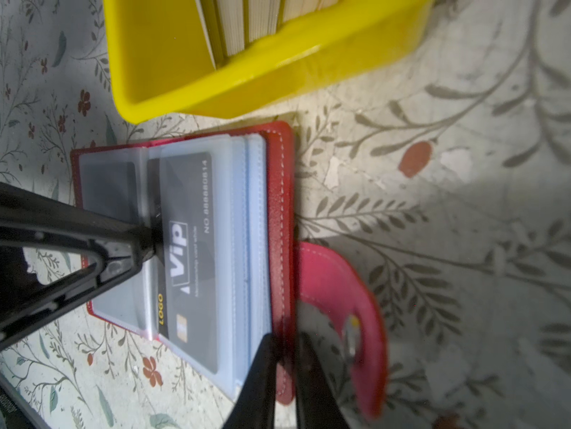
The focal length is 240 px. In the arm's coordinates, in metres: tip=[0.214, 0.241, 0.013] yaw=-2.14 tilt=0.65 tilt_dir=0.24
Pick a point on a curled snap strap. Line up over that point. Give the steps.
Curled snap strap: pixel (338, 296)
Going straight down, the gripper lands at: (284, 346)
Error right in the image ≈ 0.021 m
Error up in the image ≈ 0.022 m
Image right, in the arm's axes = (cos(yaw), sin(yaw)) = (cos(-2.14), sin(-2.14)) = (-0.539, -0.842)
Image up, in the arm's axes = (-sin(yaw), cos(yaw)) = (0.842, -0.539)
Move = error right × image right + error up × image up = 0.021 × (-0.539, -0.842) + 0.022 × (0.842, -0.539) = (0.007, -0.030) m
Goal = tip + move = (0.214, 0.241) + (0.007, -0.030) = (0.221, 0.211) m
Length of the move = √(0.007² + (-0.030)²) = 0.031 m
Already lined up (within 0.02 m)? 0.031 ≥ 0.02, so no
